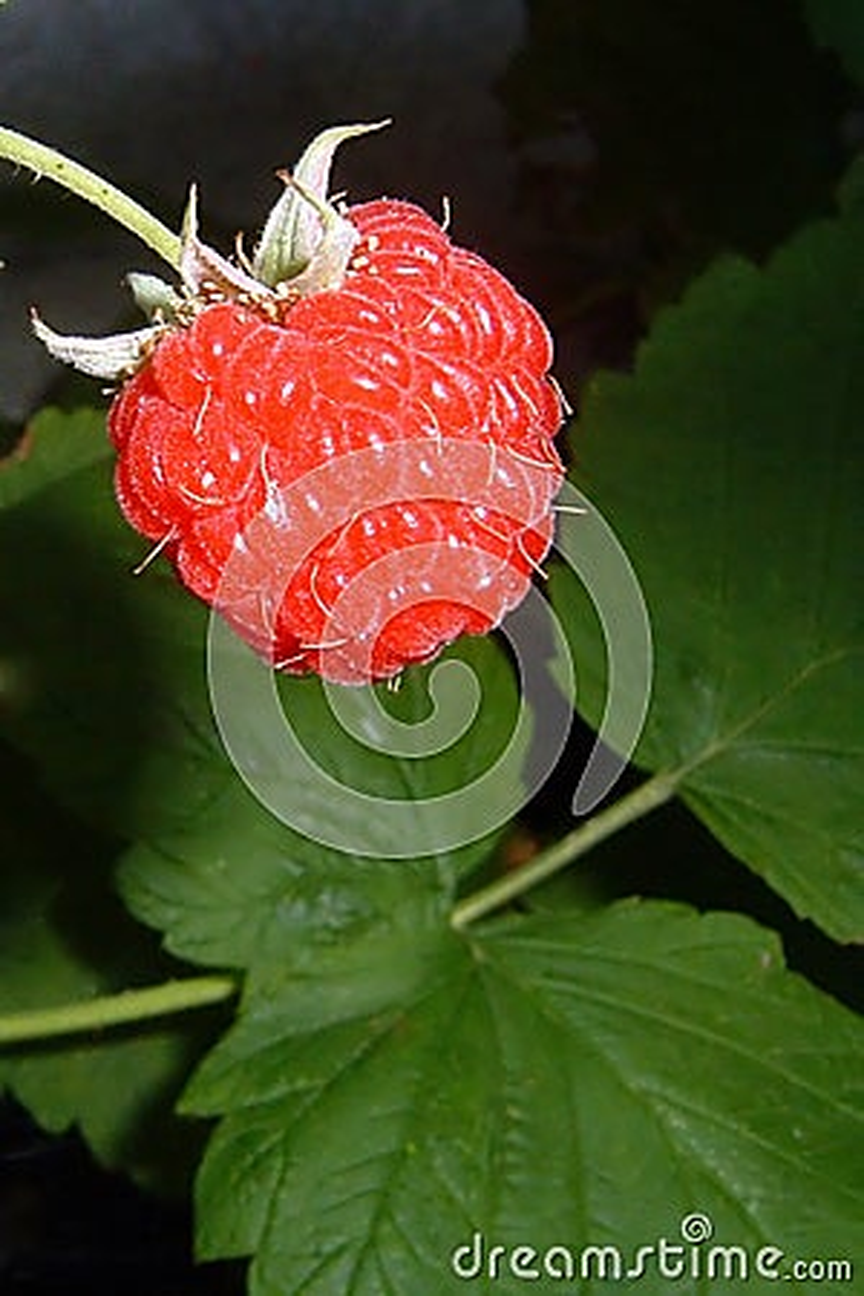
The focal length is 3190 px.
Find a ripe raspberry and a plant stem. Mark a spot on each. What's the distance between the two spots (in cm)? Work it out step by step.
Ripe raspberry: at (347, 439), depth ≈ 13.0 cm
Plant stem: at (565, 851), depth ≈ 18.3 cm
Gap in the image plane ≈ 2.3 cm
Depth gap = 18.3 - 13.0 = 5.3 cm
Straight-line distance = sqrt(gap in the image plane^2 + depth gap^2) = sqrt(2.3^2 + 5.3^2) = 5.8 cm
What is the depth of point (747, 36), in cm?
24.4
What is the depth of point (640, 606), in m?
0.189
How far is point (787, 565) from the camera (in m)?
0.187
